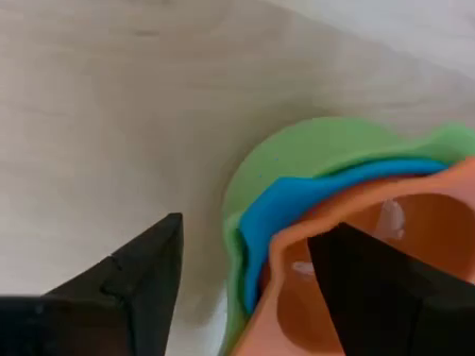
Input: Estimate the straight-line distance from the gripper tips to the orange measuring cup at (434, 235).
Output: around 5.7 cm
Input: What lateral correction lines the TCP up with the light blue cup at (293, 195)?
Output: right by 0.8 cm
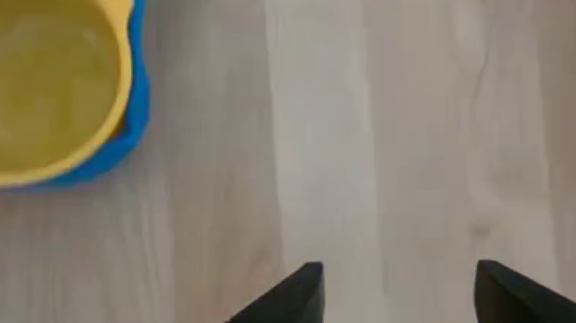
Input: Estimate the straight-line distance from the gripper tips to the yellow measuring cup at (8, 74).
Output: around 17.3 cm
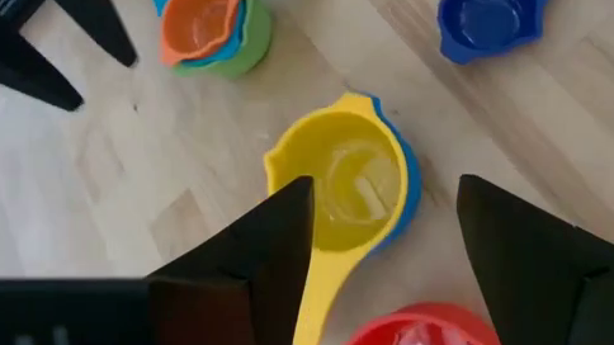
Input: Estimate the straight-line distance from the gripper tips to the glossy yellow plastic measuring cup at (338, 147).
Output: around 12.8 cm
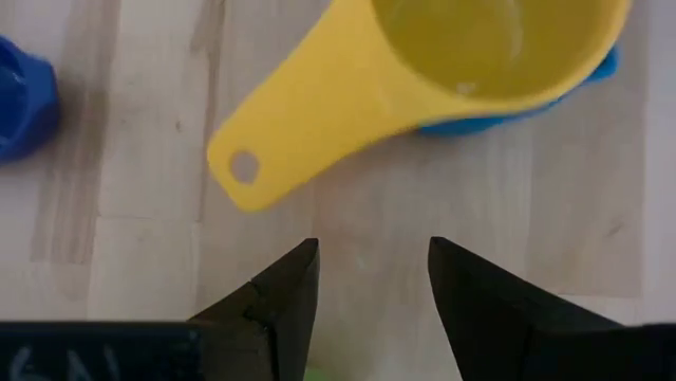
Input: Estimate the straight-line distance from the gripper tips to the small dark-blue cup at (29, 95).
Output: around 13.9 cm
